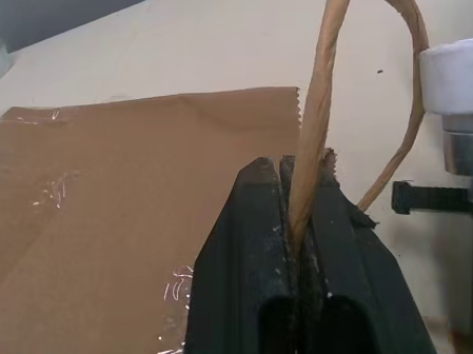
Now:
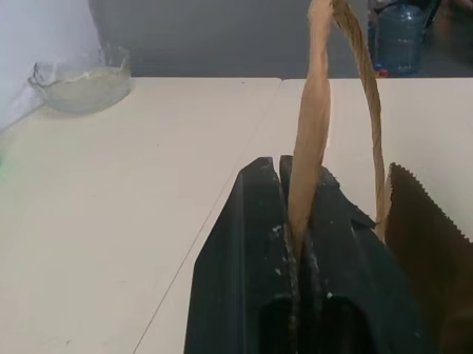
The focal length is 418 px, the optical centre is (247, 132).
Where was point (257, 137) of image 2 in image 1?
[125, 58]
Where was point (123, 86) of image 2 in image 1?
[1, 60]
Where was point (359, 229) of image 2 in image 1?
on the gripper
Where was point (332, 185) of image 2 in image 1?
on the gripper
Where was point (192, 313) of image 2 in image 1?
on the gripper
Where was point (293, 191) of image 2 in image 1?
on the gripper
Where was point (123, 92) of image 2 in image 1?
[3, 65]
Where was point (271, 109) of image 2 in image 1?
[141, 28]
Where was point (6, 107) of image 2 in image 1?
out of view
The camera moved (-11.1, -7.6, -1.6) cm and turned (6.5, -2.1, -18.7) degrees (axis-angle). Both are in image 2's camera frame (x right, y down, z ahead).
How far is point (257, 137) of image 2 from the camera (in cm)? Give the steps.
In image 1: (125, 58)
Lens distortion: small
With the camera's turn undone = (125, 58) rotated by (-6.5, 2.1, 18.7) degrees = (165, 74)
Shift in x = 165 − 257 = -92 px
Pixels from centre = 165 − 247 = -82 px
Depth = (focal length × move right − pixels from centre × move ahead) / shift = (418 × (-11.1) − (-82) × (-1.6)) / (-92) = (-4639.8 − 131.2) / (-92) = -4771 / (-92) = 51.9 cm
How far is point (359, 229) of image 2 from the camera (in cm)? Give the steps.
In image 1: it moves with the camera, so can't triangulate
Estimated depth ≈ 6.5 cm
